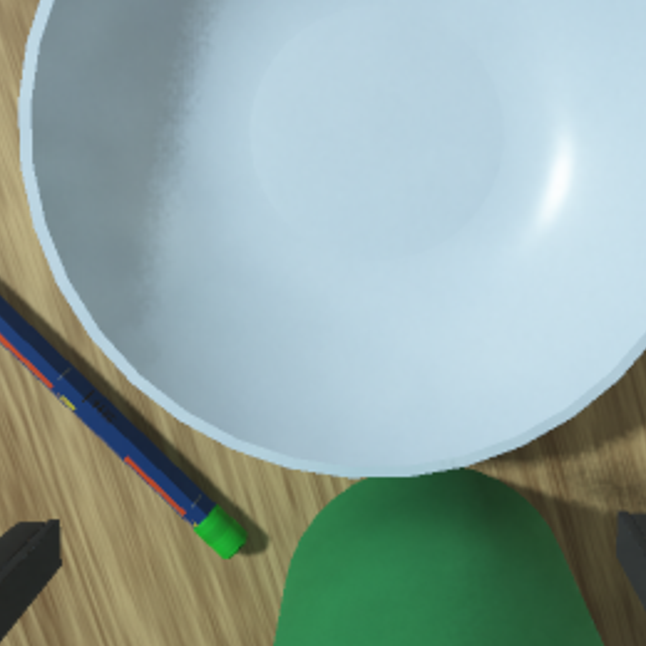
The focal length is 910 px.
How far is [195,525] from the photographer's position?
28.6 centimetres

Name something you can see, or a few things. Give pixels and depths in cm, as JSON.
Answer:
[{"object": "pencil", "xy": [73, 391], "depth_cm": 27.8}, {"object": "bowl", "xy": [371, 122], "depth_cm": 26.2}]

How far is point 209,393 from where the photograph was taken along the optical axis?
0.25 meters

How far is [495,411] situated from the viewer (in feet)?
0.81

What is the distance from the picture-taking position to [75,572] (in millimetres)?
301

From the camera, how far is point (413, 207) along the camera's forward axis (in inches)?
10.51

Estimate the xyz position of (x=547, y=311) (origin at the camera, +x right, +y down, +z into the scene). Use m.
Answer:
(0.064, -0.003, 0.256)

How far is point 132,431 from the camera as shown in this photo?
283mm

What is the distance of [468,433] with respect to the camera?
0.25 m

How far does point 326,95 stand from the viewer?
0.26 m
